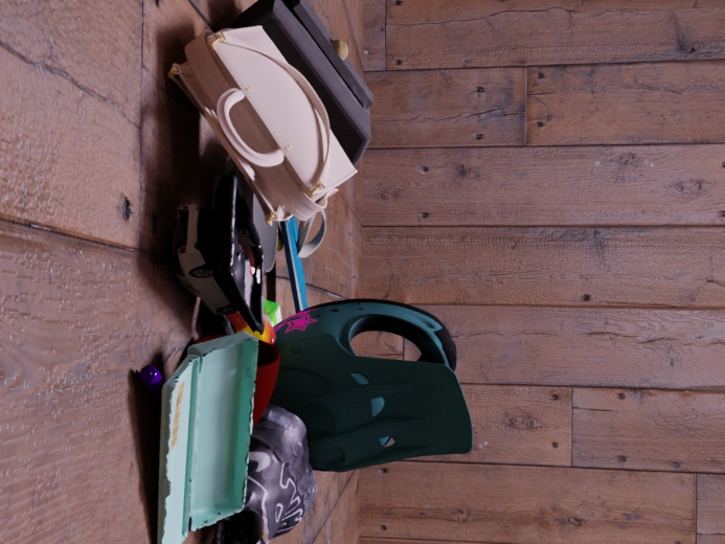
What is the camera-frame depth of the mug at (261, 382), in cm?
94.5
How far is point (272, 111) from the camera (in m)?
0.823
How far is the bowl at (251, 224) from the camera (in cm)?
103.9
